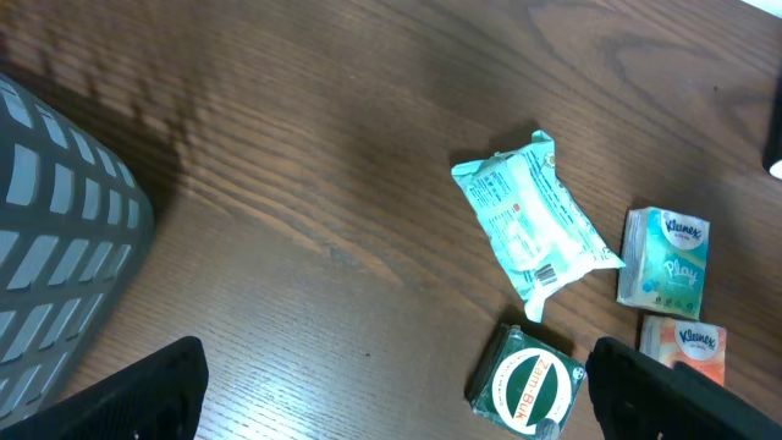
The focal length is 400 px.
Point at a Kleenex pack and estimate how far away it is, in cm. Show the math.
Position in the image: (666, 236)
Opposite edges: (657, 310), (670, 212)
Apparent size = sqrt((670 - 657)^2 + (310 - 212)^2) = 99 px
True size ≈ 7.3 cm
Distance = focal length * true size / apparent size = 400 * 7.3 / 99 = 29.5 cm
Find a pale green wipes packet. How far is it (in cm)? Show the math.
Position in the image: (550, 248)
Opposite edges: (502, 153), (571, 281)
Apparent size = sqrt((571 - 502)^2 + (281 - 153)^2) = 145 px
True size ≈ 10.0 cm
Distance = focal length * true size / apparent size = 400 * 10.0 / 145 = 27.6 cm
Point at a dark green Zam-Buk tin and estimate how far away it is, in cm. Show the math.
Position in the image: (528, 378)
Opposite edges: (480, 362), (571, 407)
Apparent size = sqrt((571 - 480)^2 + (407 - 362)^2) = 102 px
True size ≈ 6.6 cm
Distance = focal length * true size / apparent size = 400 * 6.6 / 102 = 25.9 cm
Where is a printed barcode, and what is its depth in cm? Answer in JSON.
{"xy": [544, 274], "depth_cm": 27.3}
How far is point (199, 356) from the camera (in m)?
0.094
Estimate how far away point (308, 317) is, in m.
0.285
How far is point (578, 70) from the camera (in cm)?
33.3
